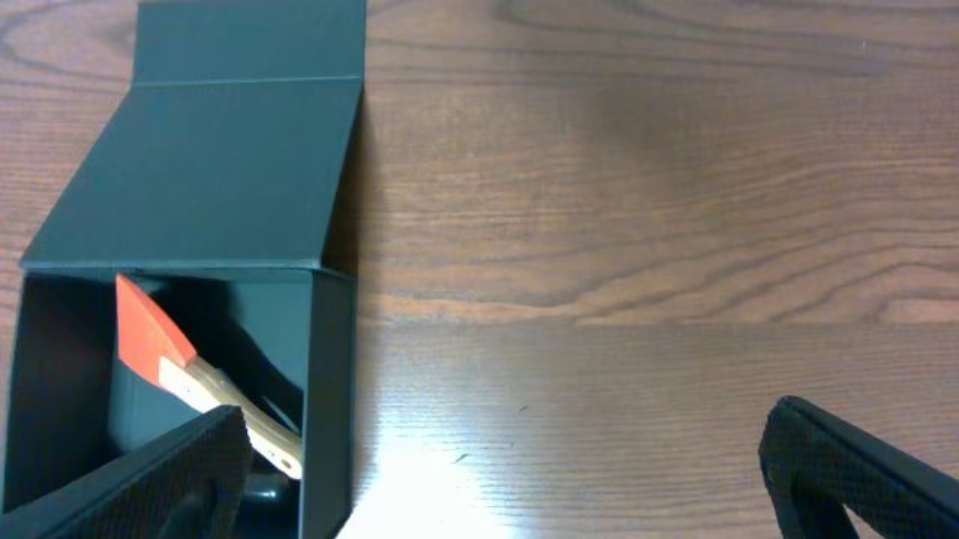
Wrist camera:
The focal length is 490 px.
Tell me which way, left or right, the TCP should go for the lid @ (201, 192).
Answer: left
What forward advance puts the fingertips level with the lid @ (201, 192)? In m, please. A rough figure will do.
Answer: 0.27 m
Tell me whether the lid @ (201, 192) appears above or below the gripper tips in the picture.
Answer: above
